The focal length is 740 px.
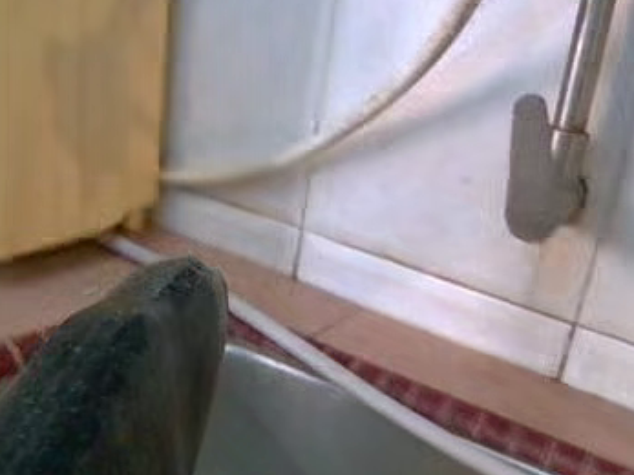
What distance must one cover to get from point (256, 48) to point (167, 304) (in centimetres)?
42.3

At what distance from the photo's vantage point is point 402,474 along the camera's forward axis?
1.236ft

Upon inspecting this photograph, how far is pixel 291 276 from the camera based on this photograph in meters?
0.505

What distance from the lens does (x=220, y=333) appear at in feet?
0.328

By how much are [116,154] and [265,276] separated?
12.3 centimetres

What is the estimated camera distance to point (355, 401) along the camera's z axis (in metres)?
0.385

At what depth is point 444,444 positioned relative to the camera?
1.155 ft

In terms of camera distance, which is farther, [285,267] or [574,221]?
[285,267]

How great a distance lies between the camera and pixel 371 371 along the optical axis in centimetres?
39.8

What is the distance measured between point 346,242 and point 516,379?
0.141 m

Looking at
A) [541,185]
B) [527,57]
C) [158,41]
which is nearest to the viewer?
[541,185]

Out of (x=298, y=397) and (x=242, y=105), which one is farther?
(x=242, y=105)

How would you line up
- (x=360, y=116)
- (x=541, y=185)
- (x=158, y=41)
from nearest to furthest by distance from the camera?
(x=541, y=185) < (x=360, y=116) < (x=158, y=41)

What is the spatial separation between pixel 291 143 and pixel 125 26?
122 millimetres

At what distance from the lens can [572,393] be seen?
0.405 metres

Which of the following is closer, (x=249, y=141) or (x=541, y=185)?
(x=541, y=185)

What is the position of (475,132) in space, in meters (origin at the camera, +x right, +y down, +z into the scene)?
(0.092, -0.061, 0.420)

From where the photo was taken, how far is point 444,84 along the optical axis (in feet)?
1.390

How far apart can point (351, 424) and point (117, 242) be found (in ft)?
0.676

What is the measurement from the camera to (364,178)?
0.464 meters

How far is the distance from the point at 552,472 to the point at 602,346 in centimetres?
9.5

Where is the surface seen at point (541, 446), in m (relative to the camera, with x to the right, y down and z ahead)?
(0.112, 0.104, 0.353)

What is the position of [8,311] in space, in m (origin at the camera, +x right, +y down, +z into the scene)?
(-0.165, 0.040, 0.409)
